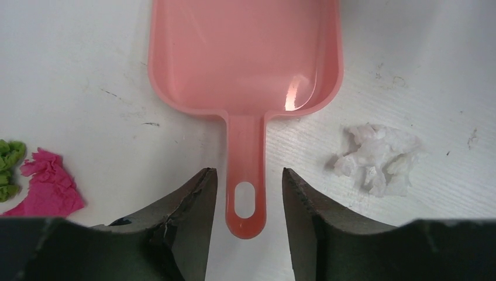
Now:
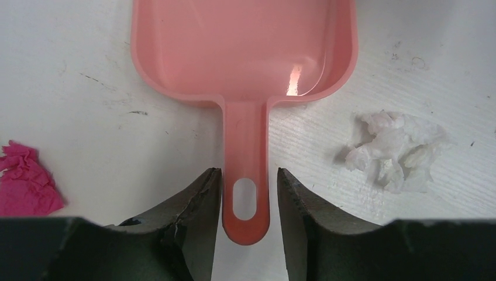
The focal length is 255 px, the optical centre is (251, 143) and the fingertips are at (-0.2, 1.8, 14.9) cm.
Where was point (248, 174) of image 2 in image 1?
[248, 179]
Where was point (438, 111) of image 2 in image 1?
[417, 124]
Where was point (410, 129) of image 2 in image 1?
[391, 140]
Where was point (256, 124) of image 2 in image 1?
[255, 135]
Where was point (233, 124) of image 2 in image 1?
[235, 135]
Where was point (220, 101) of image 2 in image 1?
[224, 115]
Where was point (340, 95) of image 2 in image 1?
[330, 109]
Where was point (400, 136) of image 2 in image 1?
[381, 146]
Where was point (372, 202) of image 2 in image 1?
[359, 205]
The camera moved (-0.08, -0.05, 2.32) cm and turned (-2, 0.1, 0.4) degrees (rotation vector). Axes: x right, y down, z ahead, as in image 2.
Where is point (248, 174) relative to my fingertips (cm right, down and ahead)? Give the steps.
In image 1: (248, 179)
Lens distortion: small
Corrected for the turn = (248, 179) rotated by (2, -0.1, -0.4) degrees = (248, 170)
Shift in y = 170 - 174 = -4 px, too small to triangulate
Depth by eye ≈ 14.0 cm
Right of the camera = (x - centre x) * depth / focal length = (248 - 251) * 14.0 / 255 = -0.2 cm
Down from the camera = (y - centre y) * depth / focal length = (174 - 143) * 14.0 / 255 = 1.7 cm
Offset = (right, down, depth) - fingertips = (-0.2, 1.7, 14.0) - (-0.2, 1.8, 14.9) = (0.0, -0.1, -0.9) cm
Between the fingers? yes
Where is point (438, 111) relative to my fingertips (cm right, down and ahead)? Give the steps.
In image 1: (417, 124)
Lens distortion: small
Corrected for the turn = (417, 124) rotated by (2, -0.1, -0.4) degrees = (417, 114)
Shift in x = 417 - 438 = -21 px
Pixels from centre = 417 - 251 = 166 px
Depth = (focal length * move right - pixels from centre * move ahead) / shift = (255 * (-0.08) - 166 * 2.32) / (-21) = (-20.4 - 385.12) / (-21) = -405.52 / (-21) = 19.3 cm
Right of the camera ≈ 14.4 cm
Down from the camera ≈ -2.5 cm
Offset = (right, down, depth) - fingertips = (14.4, -2.5, 19.3) - (-0.2, 1.8, 14.9) = (14.6, -4.3, 4.4) cm
Between the fingers? no
